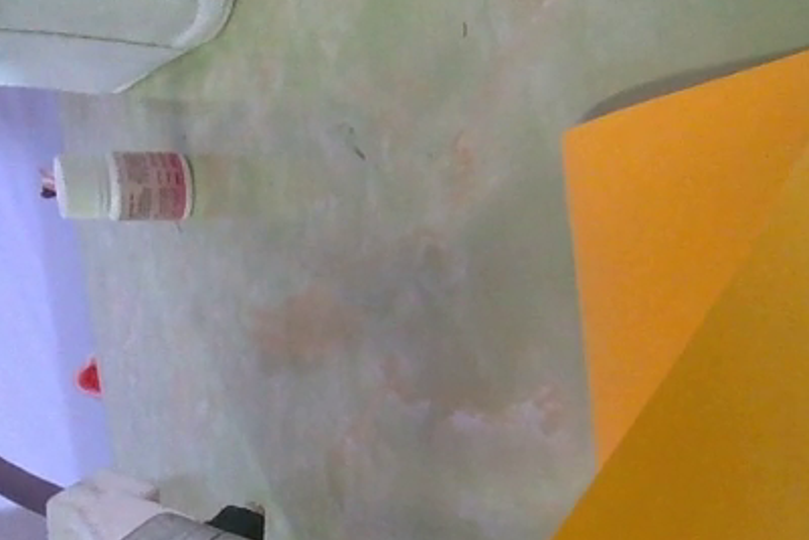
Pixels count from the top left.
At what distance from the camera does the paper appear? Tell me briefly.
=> The camera depth at the paper is 8.9 centimeters.
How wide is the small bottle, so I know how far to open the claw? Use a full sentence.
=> To grasp the small bottle, the gripper must open about 2.7 centimeters.
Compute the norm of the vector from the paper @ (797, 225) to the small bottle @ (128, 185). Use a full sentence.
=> The real-world distance between the paper @ (797, 225) and the small bottle @ (128, 185) is approximately 30.5 centimeters.
